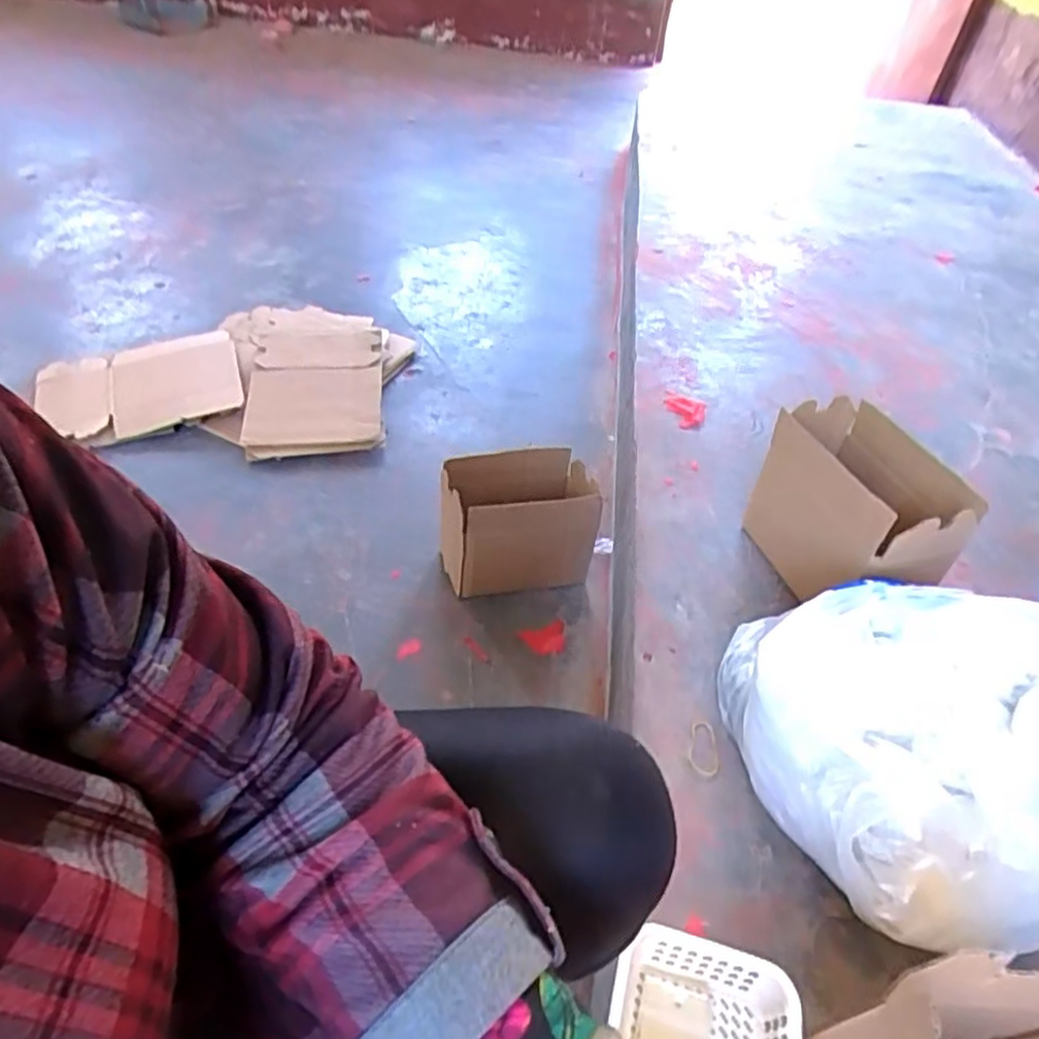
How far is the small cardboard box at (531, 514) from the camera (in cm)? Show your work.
Edges: (440, 522), (600, 522)
Actual size ≈ 23.3 cm
Size in pixels = 600 − 440 = 160 px
Focal length ≈ 690 px
Distance from the camera = focal length × actual size / size in pixels = 690 × 23.3 / 160 = 100.5 cm
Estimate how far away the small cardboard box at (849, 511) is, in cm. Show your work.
Edges: (744, 511), (986, 510)
Actual size ≈ 26.9 cm
Size in pixels = √((986 − 744)² + (511 − 510)²) = 242 px
Distance from the camera = focal length × actual size / size in pixels = 690 × 26.9 / 242 = 76.7 cm
